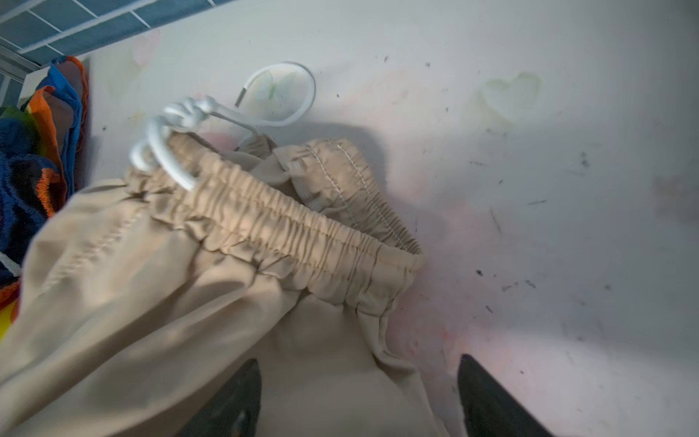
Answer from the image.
1. To make the drawstring at (x=312, y=89) as far from the camera as the gathered waistband at (x=283, y=234), which way would the drawstring at (x=312, y=89) need to move, away from the camera or toward the camera?
toward the camera
2. Which has less clearance from the photo's top edge, the drawstring at (x=312, y=89) or the gathered waistband at (x=283, y=234)?
the drawstring
3. If you index the photo as a matrix with rows counted from the top, does the gathered waistband at (x=283, y=234) sit in a later row than the drawstring at (x=312, y=89)?
yes
